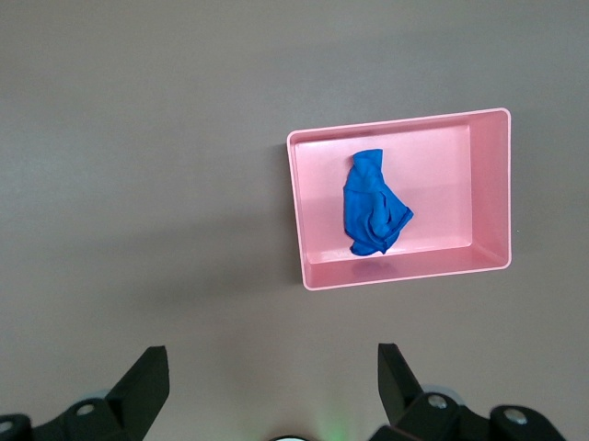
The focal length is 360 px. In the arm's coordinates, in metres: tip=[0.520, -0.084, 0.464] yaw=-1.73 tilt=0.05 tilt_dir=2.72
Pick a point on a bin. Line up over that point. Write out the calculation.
Bin: at (299, 220)
Going straight down, the gripper lands at: (291, 211)
Offset right in the picture ≈ 0.013 m
Offset up in the picture ≈ -0.007 m
Picture right, in the arm's axes = (cos(yaw), sin(yaw)) = (cos(-1.73), sin(-1.73)) = (-0.159, -0.987)
Picture up, in the arm's axes = (-sin(yaw), cos(yaw)) = (0.987, -0.159)
Move = offset right · picture right + offset up · picture up = 0.013 · (-0.159, -0.987) + (-0.007) · (0.987, -0.159) = (-0.009, -0.012) m
Target = tip + move = (0.520, -0.084) + (-0.009, -0.012) = (0.511, -0.096) m
Length of the move = √((-0.009)² + (-0.012)²) = 0.015 m
Lined up before the move (within 0.02 m)? 0.015 < 0.02, so yes
